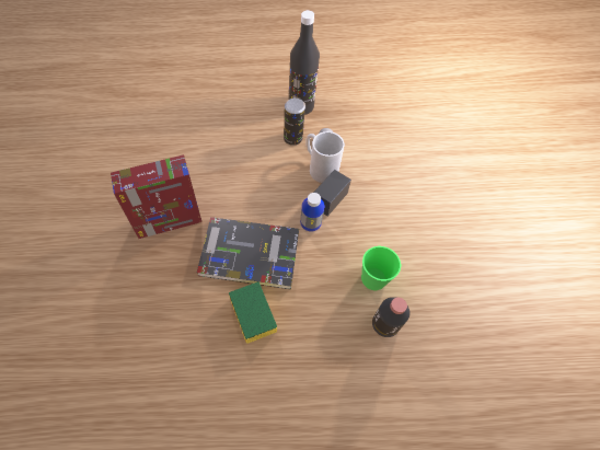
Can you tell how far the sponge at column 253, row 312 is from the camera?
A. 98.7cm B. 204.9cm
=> A.
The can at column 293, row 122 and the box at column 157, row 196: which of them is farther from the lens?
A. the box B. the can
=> B.
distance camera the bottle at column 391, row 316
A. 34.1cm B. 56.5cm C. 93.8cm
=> C.
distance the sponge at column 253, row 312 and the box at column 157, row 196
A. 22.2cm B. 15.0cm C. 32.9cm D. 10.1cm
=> C.
